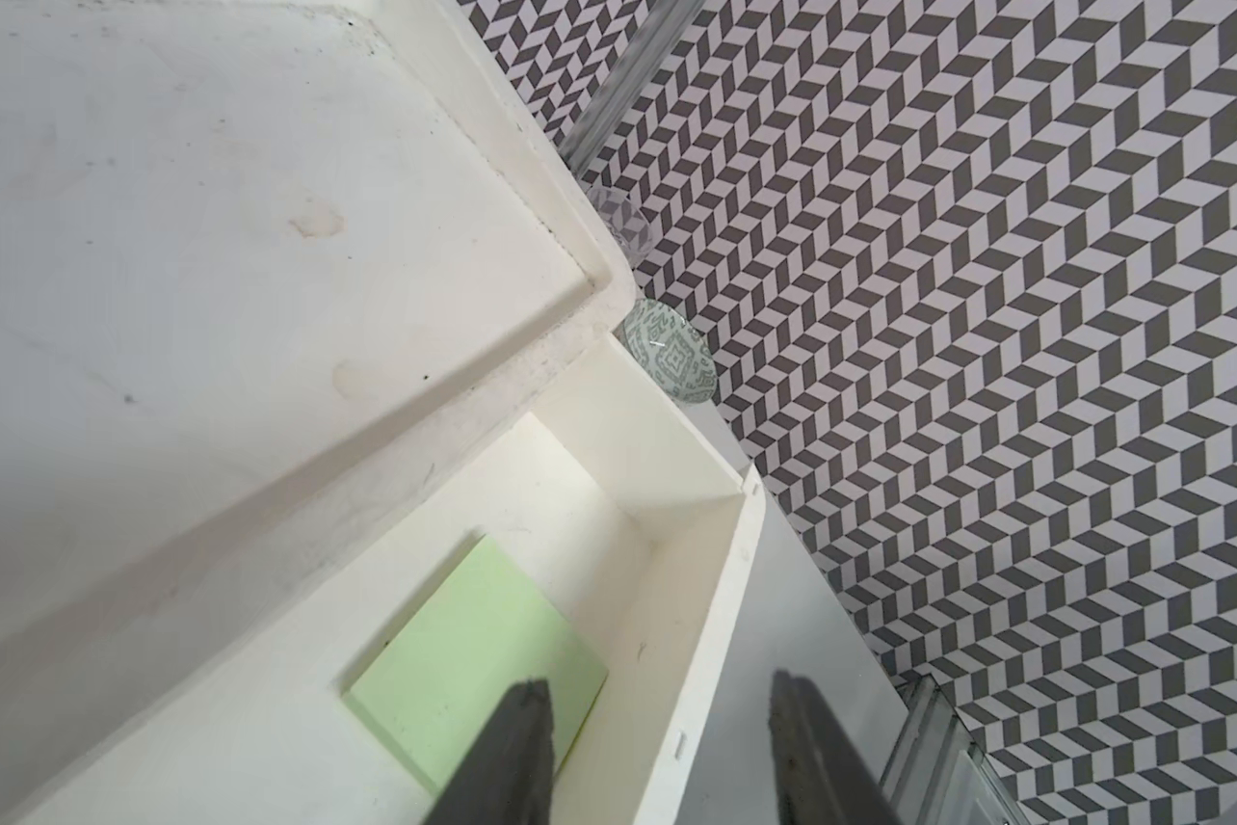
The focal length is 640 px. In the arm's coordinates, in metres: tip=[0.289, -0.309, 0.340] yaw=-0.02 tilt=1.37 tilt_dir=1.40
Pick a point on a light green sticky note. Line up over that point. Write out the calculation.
Light green sticky note: at (486, 636)
Spot straight below the gripper: (394, 824)
Gap right in the picture ≈ 0.043 m
Gap up in the picture ≈ 0.072 m
Picture right, in the arm's axes = (cos(yaw), sin(yaw)) = (cos(-0.02), sin(-0.02)) = (1.000, -0.020)
Picture up, in the arm's axes = (-sin(yaw), cos(yaw)) = (0.020, 1.000)
Move = gap right × picture right + gap up × picture up = 0.043 × (1.000, -0.020) + 0.072 × (0.020, 1.000) = (0.044, 0.071) m
Target = tip + move = (0.289, -0.309) + (0.044, 0.071) = (0.333, -0.238) m
Distance to move = √(0.044² + 0.071²) = 0.084 m
Already lined up (within 0.02 m)? 0.084 ≥ 0.02, so no
